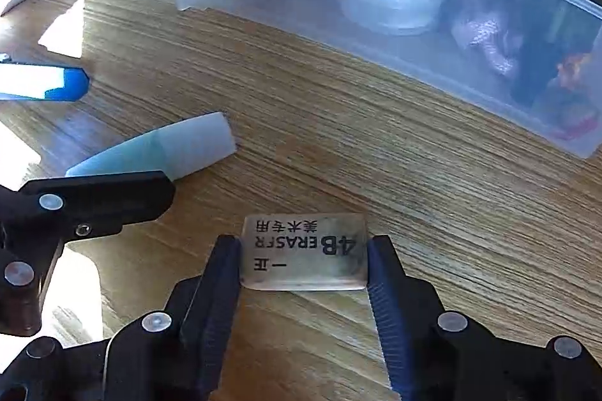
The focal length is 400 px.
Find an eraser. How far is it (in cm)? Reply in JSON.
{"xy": [305, 251], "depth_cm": 11.8}
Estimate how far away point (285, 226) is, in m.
0.123
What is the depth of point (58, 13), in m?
0.246
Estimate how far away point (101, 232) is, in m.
0.108
